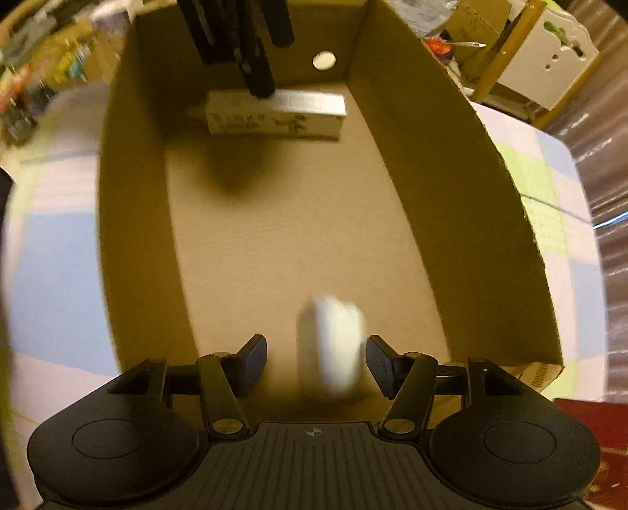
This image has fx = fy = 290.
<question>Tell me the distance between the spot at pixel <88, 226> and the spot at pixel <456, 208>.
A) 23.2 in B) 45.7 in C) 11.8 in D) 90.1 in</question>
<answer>C</answer>
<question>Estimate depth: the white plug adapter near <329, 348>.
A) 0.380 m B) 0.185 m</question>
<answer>B</answer>
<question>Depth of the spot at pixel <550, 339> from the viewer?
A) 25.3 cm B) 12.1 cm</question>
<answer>B</answer>
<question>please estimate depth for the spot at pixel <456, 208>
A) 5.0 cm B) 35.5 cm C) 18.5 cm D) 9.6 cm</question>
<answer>C</answer>
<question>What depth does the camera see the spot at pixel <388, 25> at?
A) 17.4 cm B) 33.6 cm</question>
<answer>A</answer>
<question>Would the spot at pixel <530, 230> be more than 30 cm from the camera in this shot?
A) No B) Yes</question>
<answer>A</answer>
